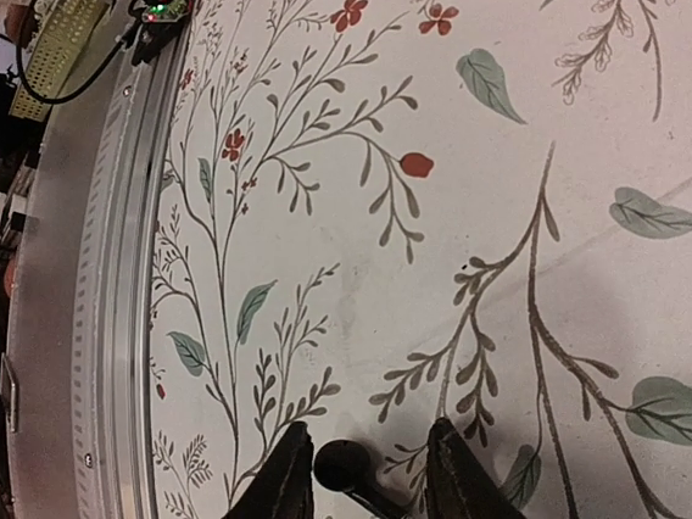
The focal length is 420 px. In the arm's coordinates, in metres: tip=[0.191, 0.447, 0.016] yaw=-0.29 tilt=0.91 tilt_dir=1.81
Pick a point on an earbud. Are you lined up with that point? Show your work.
Earbud: pixel (342, 467)
Spot straight below the gripper: (393, 428)
Offset right in the picture ~ -0.011 m
Offset up in the picture ~ -0.011 m
Picture right, in the arm's axes = (cos(yaw), sin(yaw)) = (cos(-0.29), sin(-0.29)) = (0.958, -0.286)
Picture up, in the arm's axes = (-sin(yaw), cos(yaw)) = (0.286, 0.958)
Move = offset right * picture right + offset up * picture up = -0.011 * (0.958, -0.286) + (-0.011) * (0.286, 0.958) = (-0.014, -0.007) m
Target = tip + move = (0.191, 0.447) + (-0.014, -0.007) = (0.177, 0.440) m
Length of the move = sqrt((-0.014)**2 + (-0.007)**2) = 0.016 m
Lined up (within 0.02 m)? 0.016 < 0.02, so yes
